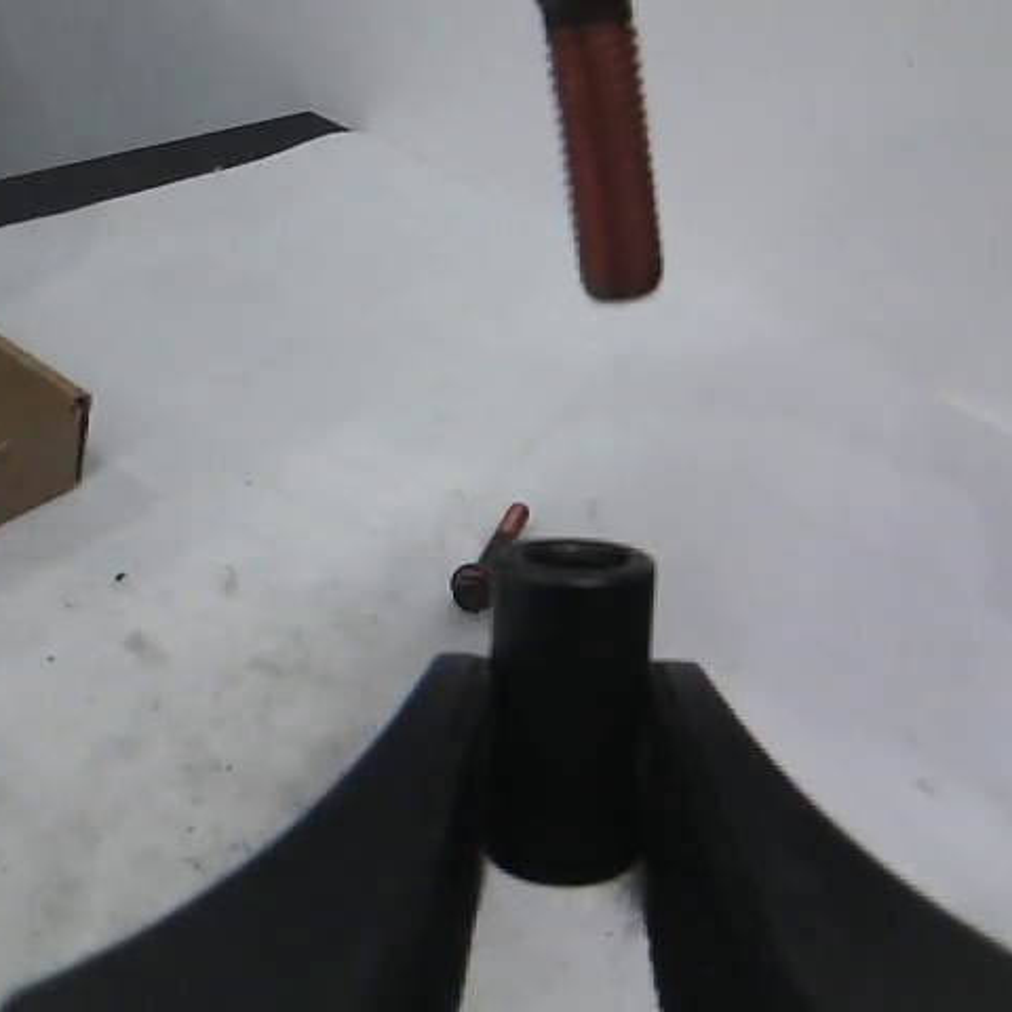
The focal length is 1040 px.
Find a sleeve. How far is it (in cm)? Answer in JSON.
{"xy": [570, 633], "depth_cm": 10.7}
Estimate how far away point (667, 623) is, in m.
0.43
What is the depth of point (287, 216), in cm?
65.4
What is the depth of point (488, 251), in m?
0.69
